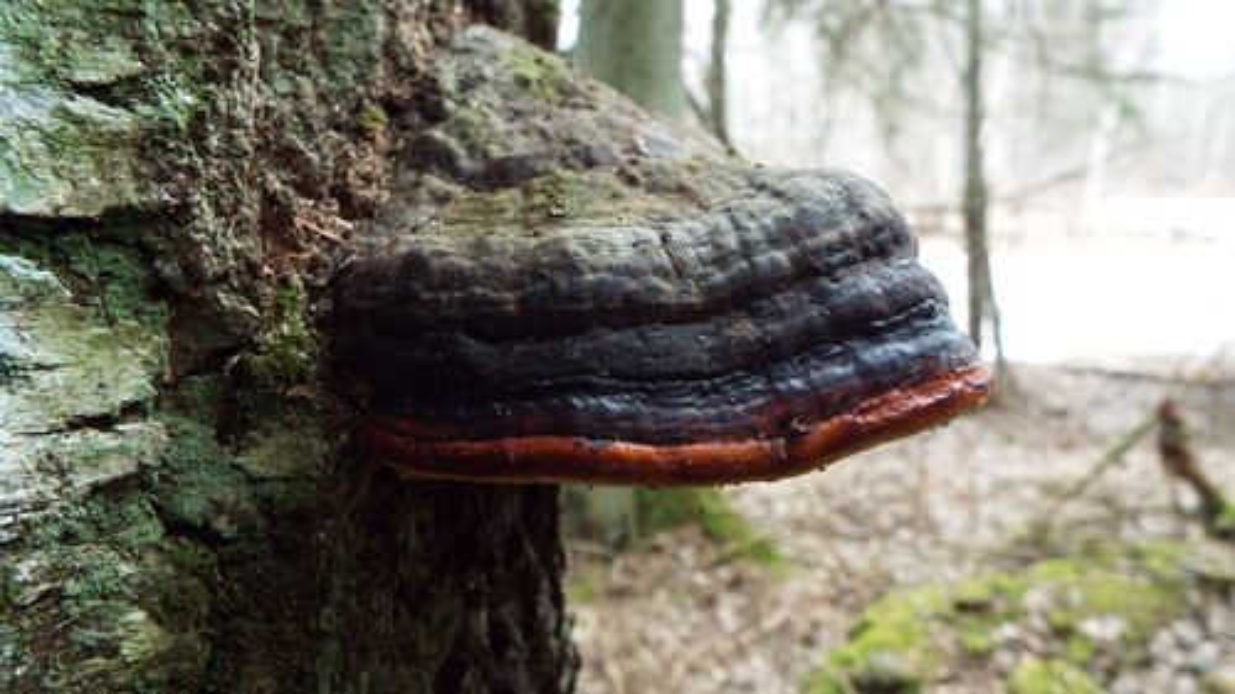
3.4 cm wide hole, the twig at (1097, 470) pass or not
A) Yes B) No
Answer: A
